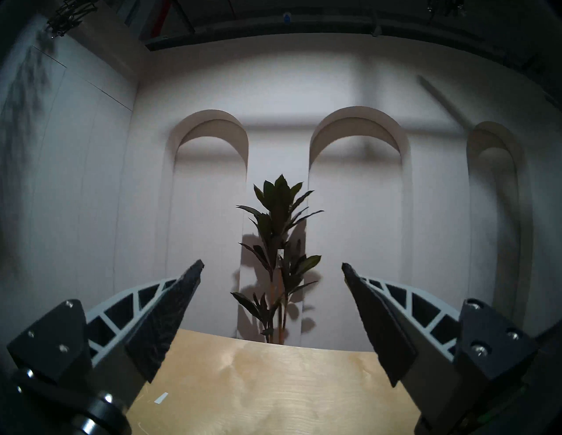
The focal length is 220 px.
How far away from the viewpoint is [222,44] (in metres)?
1.833

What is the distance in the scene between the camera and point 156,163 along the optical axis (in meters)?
1.790

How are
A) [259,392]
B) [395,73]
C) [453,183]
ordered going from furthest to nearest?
1. [395,73]
2. [453,183]
3. [259,392]

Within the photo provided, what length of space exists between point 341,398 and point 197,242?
5.580 ft

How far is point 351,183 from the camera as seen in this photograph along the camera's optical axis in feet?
5.885

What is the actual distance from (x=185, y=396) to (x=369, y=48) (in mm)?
2509

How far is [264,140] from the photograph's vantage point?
5.614 ft

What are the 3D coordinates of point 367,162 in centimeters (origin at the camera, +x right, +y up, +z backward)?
(73.7, 46.7, -179.1)

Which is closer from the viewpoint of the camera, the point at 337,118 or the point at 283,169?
the point at 283,169

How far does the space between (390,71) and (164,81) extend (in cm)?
208.4

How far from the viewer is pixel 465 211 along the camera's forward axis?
1482 mm

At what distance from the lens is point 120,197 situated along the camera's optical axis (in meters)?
1.796

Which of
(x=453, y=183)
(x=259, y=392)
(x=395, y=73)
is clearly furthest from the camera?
(x=395, y=73)

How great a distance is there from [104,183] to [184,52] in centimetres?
149.0

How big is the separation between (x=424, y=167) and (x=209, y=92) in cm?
191.3

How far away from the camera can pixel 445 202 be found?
1.508 meters

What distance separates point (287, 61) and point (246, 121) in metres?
0.664

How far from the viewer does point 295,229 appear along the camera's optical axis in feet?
5.319

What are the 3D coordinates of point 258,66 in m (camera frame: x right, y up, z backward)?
(-0.198, 1.347, -1.775)

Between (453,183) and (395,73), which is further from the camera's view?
(395,73)

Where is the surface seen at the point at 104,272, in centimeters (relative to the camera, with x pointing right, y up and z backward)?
(-153.6, -48.9, -164.9)

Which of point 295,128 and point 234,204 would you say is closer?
point 295,128

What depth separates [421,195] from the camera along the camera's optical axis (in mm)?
1535
